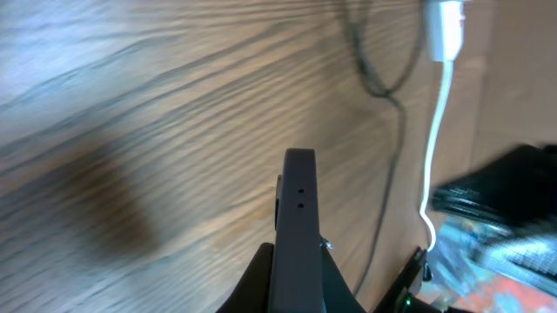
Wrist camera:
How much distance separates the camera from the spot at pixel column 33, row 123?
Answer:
125 millimeters
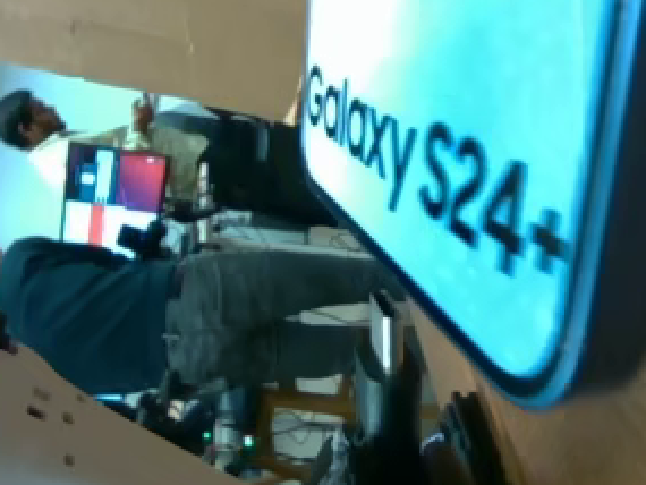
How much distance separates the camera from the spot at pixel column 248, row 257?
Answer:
1657 millimeters
